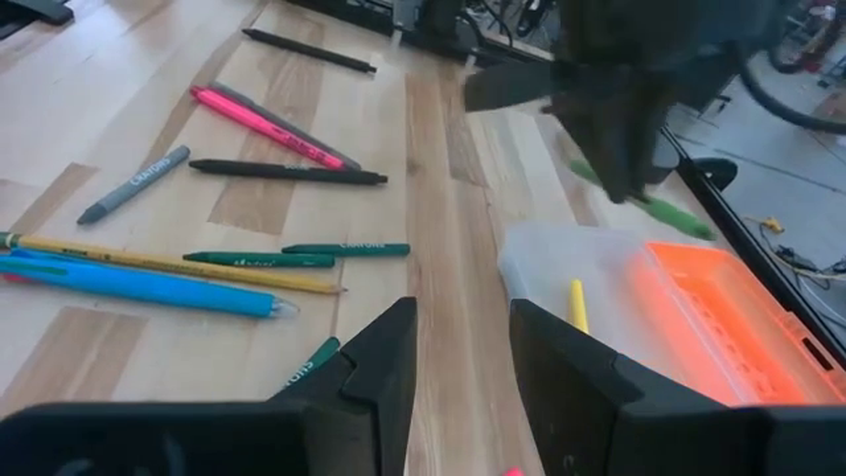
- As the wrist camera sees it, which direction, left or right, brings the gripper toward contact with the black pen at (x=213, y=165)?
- left
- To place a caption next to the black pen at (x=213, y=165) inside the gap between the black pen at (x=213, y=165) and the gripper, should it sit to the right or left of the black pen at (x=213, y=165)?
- right
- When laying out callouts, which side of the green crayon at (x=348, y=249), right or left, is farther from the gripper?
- left
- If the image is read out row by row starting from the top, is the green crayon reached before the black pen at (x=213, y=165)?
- no
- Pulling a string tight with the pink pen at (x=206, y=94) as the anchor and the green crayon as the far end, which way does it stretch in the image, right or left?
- right
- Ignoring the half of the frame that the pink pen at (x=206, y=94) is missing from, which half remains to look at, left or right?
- left
